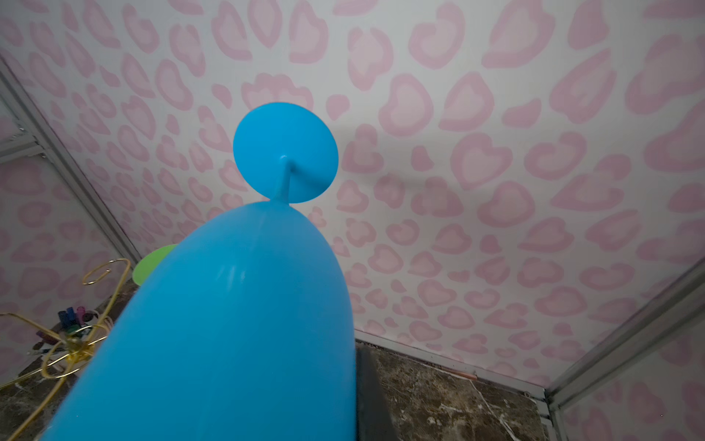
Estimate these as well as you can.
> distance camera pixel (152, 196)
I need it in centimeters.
59.3
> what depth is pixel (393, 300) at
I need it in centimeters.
54.3
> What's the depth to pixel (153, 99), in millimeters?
440
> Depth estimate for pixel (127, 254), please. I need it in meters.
0.765
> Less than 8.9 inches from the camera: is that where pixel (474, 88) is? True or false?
false
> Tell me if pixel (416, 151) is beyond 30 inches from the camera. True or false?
false
